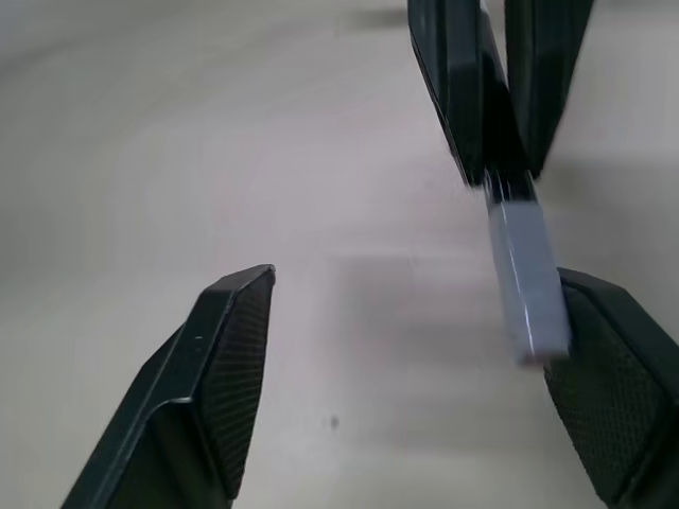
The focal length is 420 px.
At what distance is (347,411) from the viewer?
0.117 meters

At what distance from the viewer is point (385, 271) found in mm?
139

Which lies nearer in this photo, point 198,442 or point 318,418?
point 198,442

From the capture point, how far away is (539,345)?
0.076 m

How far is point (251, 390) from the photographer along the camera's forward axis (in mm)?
80

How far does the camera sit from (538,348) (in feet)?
0.249

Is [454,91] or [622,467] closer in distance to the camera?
[622,467]

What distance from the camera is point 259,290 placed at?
0.291 ft

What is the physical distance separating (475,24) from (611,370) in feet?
0.239

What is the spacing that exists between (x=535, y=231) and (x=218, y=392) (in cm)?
7.3

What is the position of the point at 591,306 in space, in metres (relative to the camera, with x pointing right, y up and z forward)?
(0.044, -0.009, 0.072)

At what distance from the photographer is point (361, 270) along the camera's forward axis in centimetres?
14.1

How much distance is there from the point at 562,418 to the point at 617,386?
18mm

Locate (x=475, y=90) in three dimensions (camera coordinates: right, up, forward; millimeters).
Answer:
(31, 36, 92)

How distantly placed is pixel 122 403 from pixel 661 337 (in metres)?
0.082

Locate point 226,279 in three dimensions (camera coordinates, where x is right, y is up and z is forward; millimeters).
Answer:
(-22, -5, 85)

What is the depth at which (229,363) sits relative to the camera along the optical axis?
2.75 inches

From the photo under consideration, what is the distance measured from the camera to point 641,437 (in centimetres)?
6.0

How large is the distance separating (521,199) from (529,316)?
0.029 m

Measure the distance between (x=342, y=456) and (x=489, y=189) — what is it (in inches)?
3.12
